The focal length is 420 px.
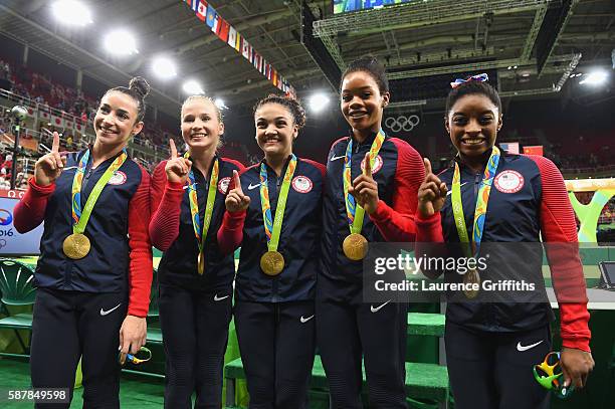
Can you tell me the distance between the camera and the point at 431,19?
28.1ft

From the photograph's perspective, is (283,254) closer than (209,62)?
Yes

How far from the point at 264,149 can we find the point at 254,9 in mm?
12208

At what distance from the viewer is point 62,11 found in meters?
11.2

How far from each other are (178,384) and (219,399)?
0.74 feet

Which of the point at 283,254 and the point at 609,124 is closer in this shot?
the point at 283,254

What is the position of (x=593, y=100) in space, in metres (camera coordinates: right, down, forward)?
(13.23, -4.79, 19.53)

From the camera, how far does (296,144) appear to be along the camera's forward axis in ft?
71.9

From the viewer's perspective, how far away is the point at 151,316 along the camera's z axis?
11.2ft

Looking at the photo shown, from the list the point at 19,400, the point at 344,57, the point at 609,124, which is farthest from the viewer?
the point at 609,124

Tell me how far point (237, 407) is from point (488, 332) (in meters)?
2.04

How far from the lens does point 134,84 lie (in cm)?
216

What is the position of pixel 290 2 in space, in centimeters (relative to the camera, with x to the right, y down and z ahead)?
(-46, -555, 1160)

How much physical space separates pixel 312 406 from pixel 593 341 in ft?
6.64

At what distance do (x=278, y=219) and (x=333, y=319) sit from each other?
0.50 meters

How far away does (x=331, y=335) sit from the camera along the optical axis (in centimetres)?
168

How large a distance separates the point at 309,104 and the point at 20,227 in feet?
52.8

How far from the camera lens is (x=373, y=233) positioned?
68.7 inches

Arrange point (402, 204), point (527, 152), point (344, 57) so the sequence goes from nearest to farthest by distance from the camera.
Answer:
point (402, 204) < point (527, 152) < point (344, 57)

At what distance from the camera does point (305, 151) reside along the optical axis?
22047 mm

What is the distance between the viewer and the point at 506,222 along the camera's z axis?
1.52 meters

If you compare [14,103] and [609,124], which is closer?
[14,103]

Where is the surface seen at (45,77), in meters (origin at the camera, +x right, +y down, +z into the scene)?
(-9.95, -4.81, 16.05)
